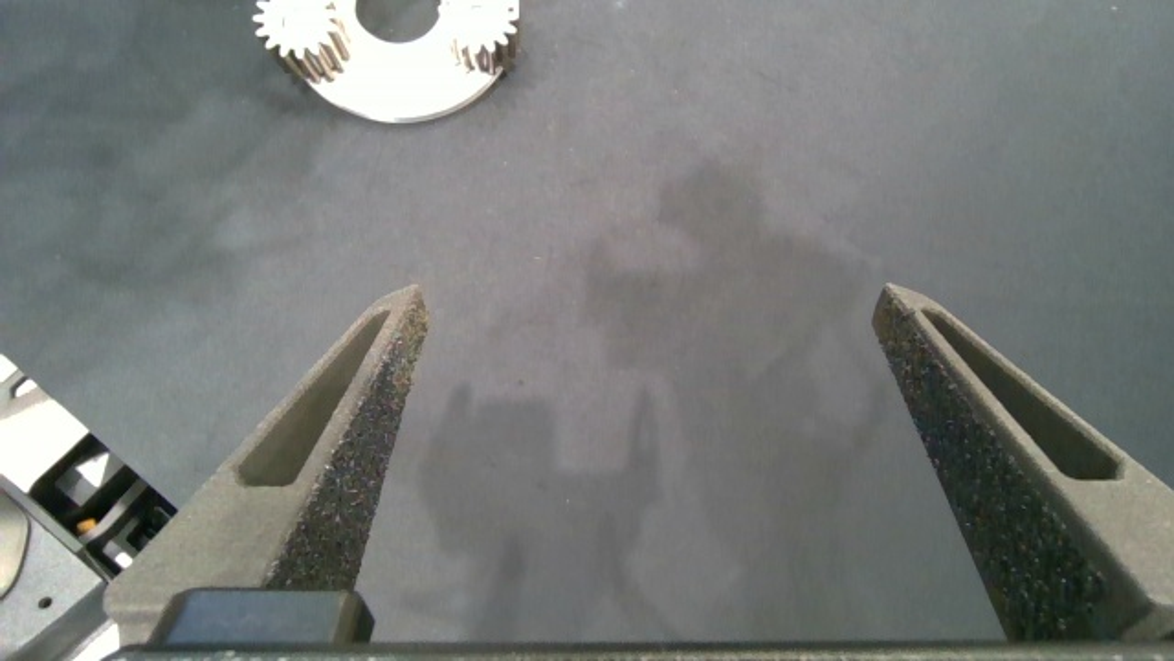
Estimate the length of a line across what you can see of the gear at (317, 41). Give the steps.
Real span: about 4.3 cm
Edge pixels: (265, 41), (347, 41)
Span in the image = 347 - 265 = 82 px
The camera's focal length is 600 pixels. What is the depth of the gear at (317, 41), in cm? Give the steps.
Depth = focal length * real span / span in the image = 600 * 4.3 / 82 = 31.5 cm
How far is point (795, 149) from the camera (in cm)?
36.8
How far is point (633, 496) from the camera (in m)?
0.336
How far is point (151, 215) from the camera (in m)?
0.321
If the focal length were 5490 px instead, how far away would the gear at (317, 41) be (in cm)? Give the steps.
Depth = focal length * real span / span in the image = 5490 * 4.3 / 82 = 287.9 cm
